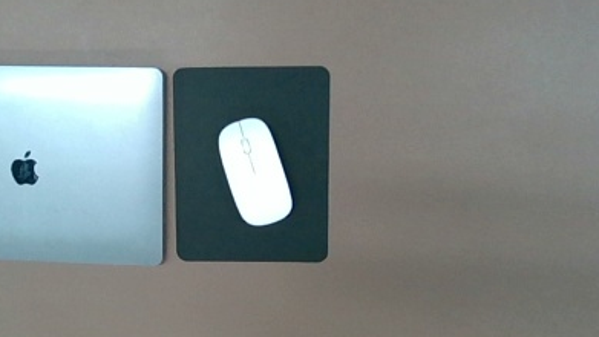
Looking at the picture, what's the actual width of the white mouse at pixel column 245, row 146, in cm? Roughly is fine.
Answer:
6 cm, roughly.
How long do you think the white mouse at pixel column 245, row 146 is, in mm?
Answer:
Best guess, 109 mm.
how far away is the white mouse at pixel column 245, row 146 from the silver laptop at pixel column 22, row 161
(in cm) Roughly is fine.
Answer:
The distance is about 24 cm.
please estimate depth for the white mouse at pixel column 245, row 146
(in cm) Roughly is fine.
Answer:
About 61 cm.
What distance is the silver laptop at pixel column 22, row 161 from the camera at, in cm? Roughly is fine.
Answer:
About 64 cm.
